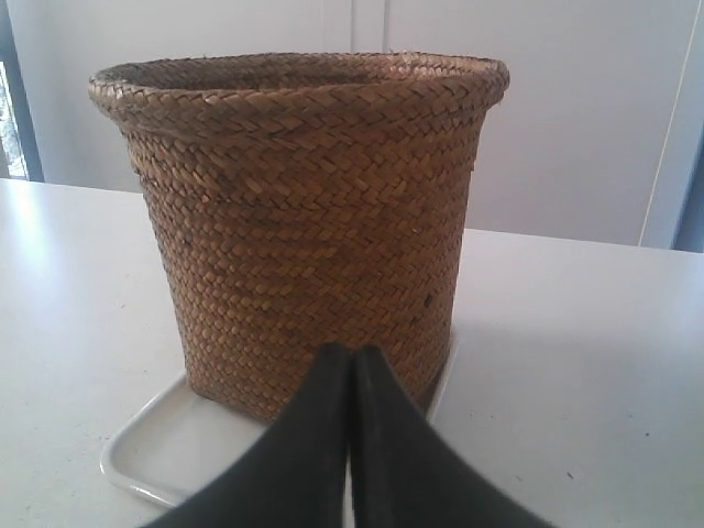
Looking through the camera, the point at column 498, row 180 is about 43 in away.
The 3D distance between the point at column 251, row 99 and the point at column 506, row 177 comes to 37 in.
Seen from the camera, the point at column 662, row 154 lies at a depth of 40 in.
